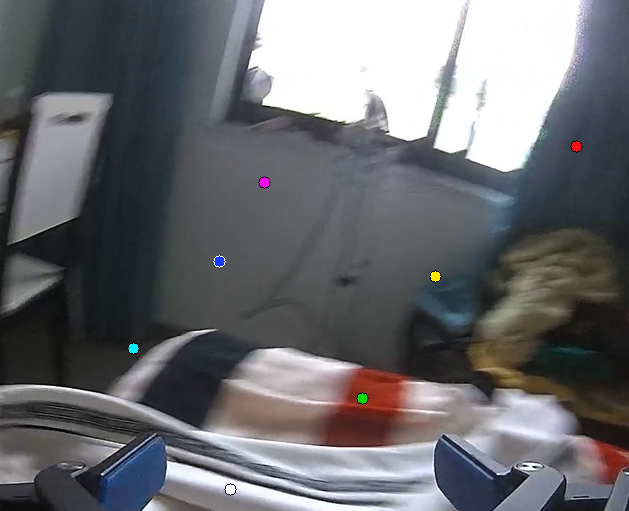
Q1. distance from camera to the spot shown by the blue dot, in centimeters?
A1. ~183 cm

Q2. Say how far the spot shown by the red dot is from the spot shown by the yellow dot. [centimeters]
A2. ~69 cm

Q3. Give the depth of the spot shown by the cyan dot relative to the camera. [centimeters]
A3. ~180 cm

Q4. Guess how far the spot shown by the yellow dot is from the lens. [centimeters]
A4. ~169 cm

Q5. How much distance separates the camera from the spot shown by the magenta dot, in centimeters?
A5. ~175 cm

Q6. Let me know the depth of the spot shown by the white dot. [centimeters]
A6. ~35 cm

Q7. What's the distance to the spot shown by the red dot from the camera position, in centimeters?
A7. ~146 cm

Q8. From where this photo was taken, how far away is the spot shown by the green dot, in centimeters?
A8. ~58 cm

